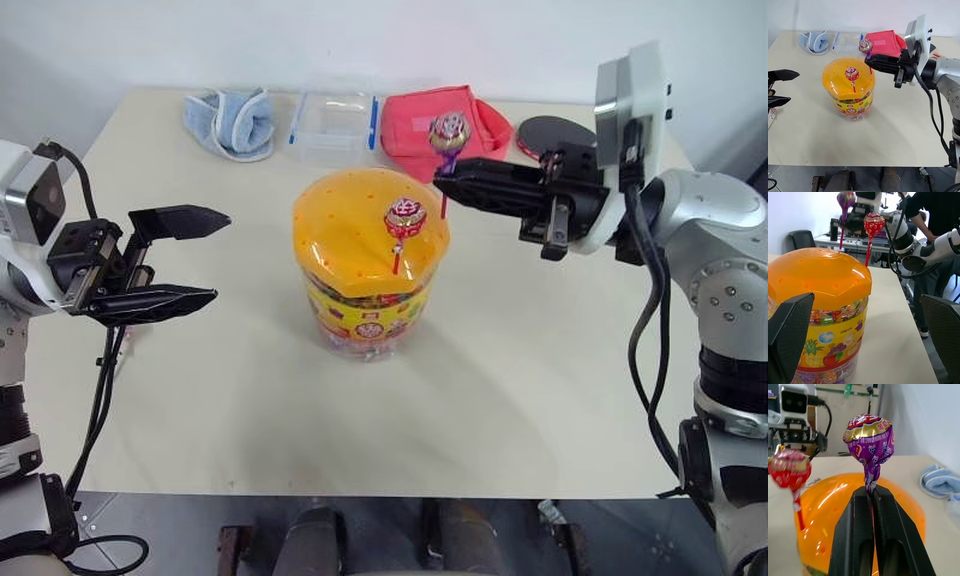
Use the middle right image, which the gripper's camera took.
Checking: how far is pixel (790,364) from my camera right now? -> about 6.7 centimetres
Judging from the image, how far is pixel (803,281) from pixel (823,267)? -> about 2.7 centimetres
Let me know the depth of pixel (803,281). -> about 13.4 centimetres
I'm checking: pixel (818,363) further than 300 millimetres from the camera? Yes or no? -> no
